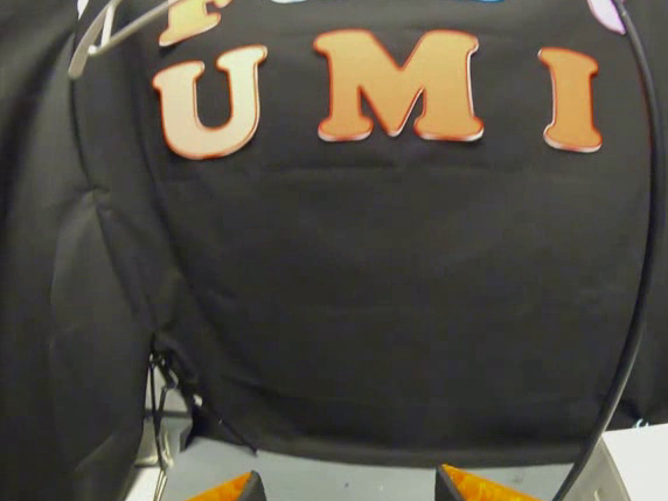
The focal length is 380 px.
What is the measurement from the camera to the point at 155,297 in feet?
3.525

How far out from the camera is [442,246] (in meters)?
0.874

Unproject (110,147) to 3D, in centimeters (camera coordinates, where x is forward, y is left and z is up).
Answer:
(92.9, 65.3, 37.0)

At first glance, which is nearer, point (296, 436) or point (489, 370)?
point (489, 370)

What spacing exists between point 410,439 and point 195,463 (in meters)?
0.742

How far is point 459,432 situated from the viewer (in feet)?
3.195

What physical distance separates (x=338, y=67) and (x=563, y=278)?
2.660 ft

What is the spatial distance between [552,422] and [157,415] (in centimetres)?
132.2

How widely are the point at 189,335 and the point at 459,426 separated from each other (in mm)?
907

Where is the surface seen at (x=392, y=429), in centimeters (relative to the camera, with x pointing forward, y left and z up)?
(101.4, -18.3, -61.7)

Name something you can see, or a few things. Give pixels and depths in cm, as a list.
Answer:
- curved black pole [652, 241]: 32.3 cm

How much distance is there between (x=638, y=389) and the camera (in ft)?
2.705

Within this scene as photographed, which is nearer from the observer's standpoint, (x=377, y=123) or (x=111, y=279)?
(x=377, y=123)

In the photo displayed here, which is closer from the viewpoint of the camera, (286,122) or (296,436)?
(286,122)

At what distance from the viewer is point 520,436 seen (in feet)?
3.082

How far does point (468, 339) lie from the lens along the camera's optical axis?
2.986ft

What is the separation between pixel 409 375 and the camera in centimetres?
96.4

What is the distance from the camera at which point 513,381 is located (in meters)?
0.910
